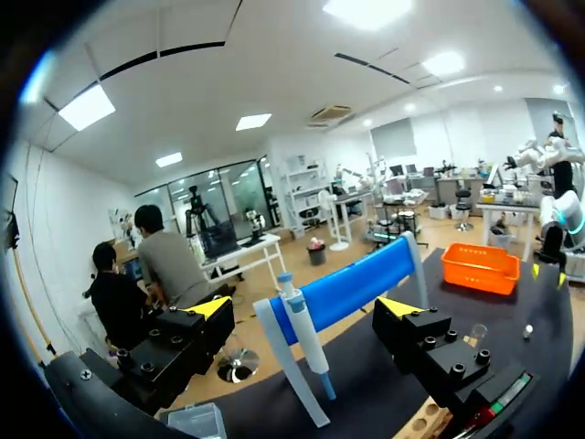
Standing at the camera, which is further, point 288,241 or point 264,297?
point 288,241

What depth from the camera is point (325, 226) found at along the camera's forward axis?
4.70 meters

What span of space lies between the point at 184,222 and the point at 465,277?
5.83 meters

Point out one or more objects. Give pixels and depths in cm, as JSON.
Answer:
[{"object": "white-and-blue pipette", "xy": [303, 330], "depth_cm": 21.0}]

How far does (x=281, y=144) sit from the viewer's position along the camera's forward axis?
4.58m

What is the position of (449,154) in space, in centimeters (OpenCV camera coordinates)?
(380.8, -193.3, 367.7)

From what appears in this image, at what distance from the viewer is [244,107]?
2576mm

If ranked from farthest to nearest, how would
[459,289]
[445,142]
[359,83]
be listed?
[445,142], [359,83], [459,289]

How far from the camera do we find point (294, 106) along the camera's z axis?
3.04 meters

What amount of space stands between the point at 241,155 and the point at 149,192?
302.6 cm

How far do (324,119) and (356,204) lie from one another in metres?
2.30

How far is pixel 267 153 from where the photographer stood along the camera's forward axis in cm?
481.5

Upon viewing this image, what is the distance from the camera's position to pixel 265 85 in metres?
2.07

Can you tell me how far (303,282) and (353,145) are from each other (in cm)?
481.7

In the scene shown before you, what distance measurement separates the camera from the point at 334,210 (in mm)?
3056

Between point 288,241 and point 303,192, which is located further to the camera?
point 303,192

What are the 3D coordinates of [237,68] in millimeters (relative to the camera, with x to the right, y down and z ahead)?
(-714, -1771, 1500)

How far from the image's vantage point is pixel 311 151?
4939 millimetres
